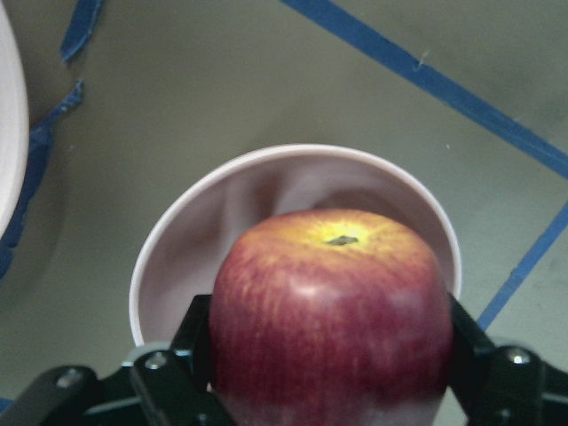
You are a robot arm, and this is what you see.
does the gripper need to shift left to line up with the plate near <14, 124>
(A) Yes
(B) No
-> (A)
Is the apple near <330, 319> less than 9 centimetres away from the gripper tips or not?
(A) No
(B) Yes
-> (B)
